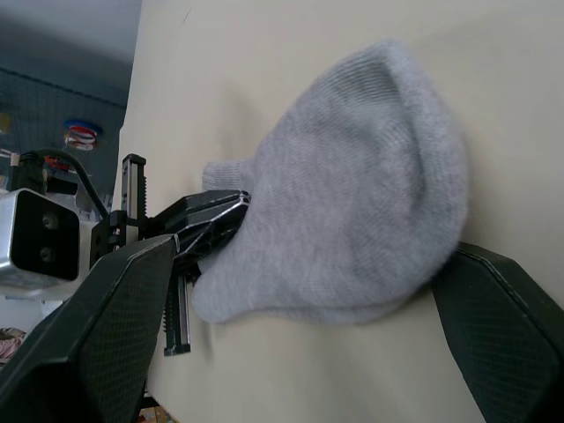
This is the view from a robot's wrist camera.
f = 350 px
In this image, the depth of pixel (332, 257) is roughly 4.1 inches.
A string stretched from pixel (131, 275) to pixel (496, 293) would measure 2.9 inches.
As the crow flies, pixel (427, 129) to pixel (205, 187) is 6.1 inches.
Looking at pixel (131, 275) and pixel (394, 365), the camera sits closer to pixel (131, 275).
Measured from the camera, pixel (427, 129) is 3.1 inches away.
